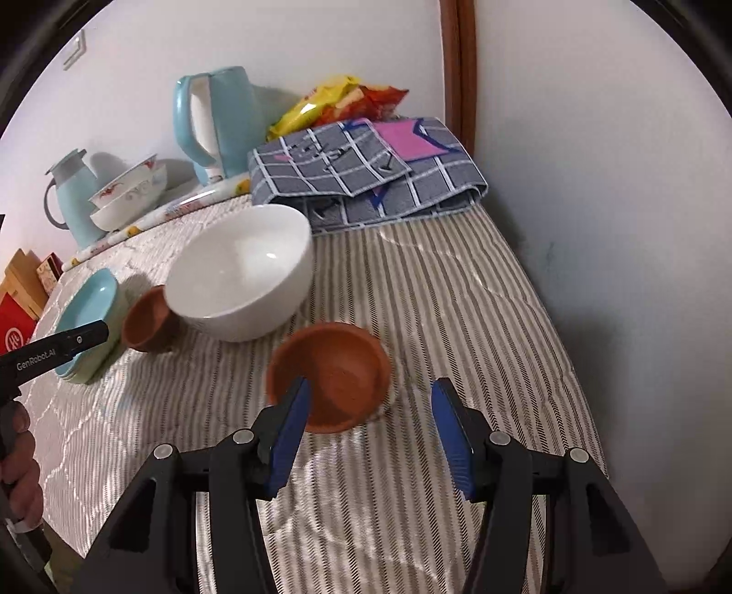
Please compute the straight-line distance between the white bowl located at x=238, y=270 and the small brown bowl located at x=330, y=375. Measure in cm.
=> About 13 cm.
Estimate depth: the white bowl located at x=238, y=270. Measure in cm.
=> About 23 cm.
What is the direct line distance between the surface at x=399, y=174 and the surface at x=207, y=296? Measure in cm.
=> About 23 cm.
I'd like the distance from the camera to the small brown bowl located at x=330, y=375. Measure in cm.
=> About 17 cm.
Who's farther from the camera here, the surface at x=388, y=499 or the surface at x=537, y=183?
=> The surface at x=537, y=183.
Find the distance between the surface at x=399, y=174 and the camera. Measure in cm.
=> About 28 cm.
